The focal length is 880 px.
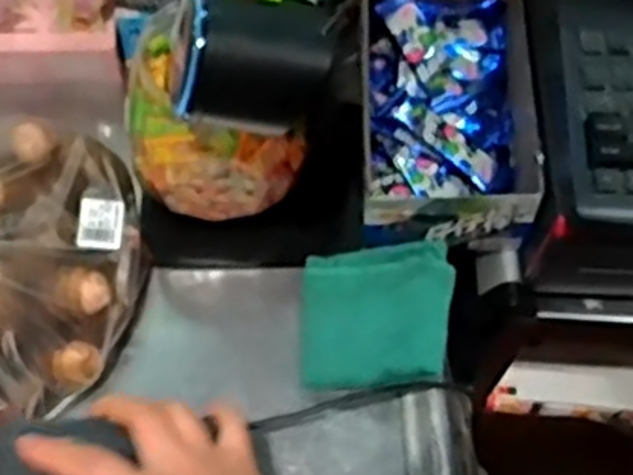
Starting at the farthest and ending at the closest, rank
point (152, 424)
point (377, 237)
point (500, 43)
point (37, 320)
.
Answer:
point (500, 43) → point (377, 237) → point (37, 320) → point (152, 424)

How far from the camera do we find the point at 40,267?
1.950 ft

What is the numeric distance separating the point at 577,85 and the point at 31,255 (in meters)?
0.389

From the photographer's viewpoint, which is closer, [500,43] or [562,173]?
[562,173]

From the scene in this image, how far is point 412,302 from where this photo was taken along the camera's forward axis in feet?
2.099

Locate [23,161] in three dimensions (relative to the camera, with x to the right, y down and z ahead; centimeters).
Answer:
(-22.2, -5.8, 65.5)

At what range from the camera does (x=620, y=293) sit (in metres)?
0.670

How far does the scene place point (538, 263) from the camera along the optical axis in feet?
2.149

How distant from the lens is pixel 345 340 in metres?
0.639

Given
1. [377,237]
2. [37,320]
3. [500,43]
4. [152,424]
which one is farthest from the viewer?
[500,43]

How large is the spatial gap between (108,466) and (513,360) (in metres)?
0.508

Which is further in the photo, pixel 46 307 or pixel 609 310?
pixel 609 310

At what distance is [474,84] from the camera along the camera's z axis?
28.49 inches

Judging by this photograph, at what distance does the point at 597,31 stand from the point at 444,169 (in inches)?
5.81

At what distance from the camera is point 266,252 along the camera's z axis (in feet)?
2.269

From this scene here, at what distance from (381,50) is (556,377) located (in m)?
0.356

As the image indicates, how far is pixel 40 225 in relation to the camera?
23.92 inches

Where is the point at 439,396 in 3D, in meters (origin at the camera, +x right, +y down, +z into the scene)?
(0.086, 0.112, 0.631)

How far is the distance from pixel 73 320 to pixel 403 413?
240 millimetres

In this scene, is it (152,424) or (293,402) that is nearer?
(152,424)

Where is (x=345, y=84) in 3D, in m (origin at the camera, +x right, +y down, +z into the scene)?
(0.025, -0.132, 0.759)

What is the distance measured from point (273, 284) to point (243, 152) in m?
0.128

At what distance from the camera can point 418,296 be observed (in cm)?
64.1
